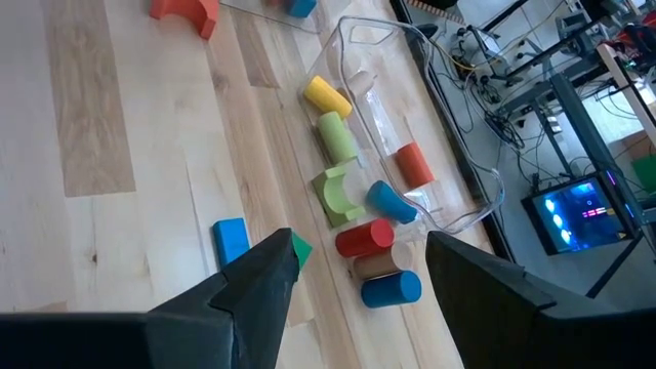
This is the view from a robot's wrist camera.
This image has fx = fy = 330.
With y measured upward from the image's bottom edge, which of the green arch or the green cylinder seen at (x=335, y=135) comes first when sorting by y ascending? The green arch
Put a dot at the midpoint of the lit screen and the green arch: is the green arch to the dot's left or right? Left
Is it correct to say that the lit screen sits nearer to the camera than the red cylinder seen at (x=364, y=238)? No
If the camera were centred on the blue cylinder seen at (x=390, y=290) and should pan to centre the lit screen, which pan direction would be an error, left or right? Left
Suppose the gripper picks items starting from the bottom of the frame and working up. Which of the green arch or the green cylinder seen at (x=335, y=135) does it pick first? The green arch
